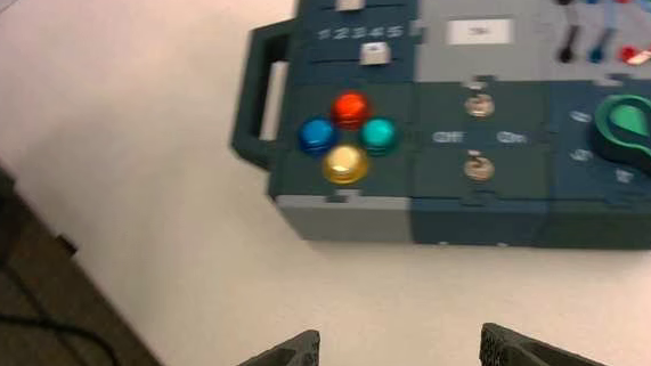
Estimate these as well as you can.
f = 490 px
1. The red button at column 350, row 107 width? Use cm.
Roughly 2.8 centimeters
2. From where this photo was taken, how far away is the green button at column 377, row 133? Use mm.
Roughly 358 millimeters
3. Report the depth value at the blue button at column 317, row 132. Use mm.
Roughly 365 millimeters
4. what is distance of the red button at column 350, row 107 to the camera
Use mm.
Roughly 368 millimeters
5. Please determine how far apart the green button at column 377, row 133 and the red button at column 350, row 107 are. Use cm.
Roughly 3.2 centimeters
